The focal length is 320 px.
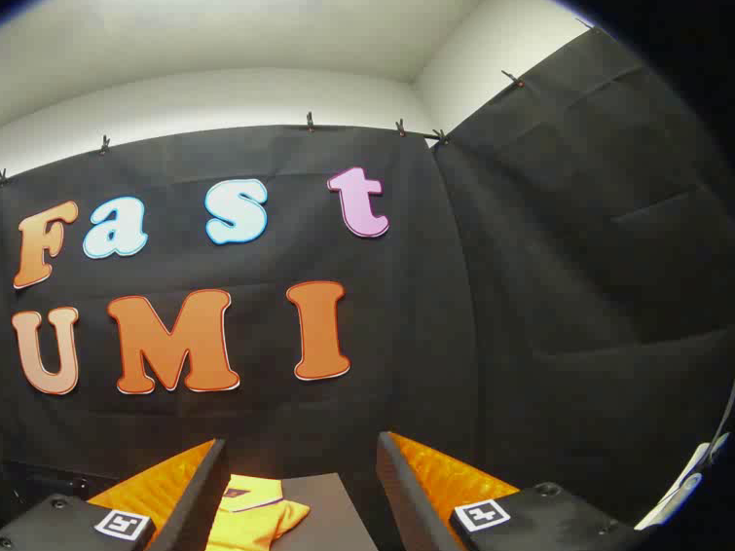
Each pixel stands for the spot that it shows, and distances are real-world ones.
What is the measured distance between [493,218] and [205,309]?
0.96 meters

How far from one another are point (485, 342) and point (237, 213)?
0.93 metres

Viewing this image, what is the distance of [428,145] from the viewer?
126.8 centimetres

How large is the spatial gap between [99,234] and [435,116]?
1.91 metres

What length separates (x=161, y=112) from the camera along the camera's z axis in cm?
124.5

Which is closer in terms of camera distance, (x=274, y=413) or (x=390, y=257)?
(x=274, y=413)

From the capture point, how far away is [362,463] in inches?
31.62

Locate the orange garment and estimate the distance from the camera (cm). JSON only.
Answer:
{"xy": [244, 546], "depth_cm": 20.1}

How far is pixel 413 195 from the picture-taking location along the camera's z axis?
112.7 centimetres

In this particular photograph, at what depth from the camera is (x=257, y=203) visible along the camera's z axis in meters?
0.94

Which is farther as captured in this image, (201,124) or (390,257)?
(201,124)

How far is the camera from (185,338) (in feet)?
2.45

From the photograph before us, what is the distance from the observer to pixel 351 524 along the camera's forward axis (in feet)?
0.99

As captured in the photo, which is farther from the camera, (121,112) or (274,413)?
(121,112)

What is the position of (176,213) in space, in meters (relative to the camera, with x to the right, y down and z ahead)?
(-0.582, -0.244, 0.859)

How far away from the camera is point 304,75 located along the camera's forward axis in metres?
1.63

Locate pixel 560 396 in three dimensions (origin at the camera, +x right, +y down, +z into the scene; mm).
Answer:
(584, 362, 737)

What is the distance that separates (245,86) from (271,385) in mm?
1821
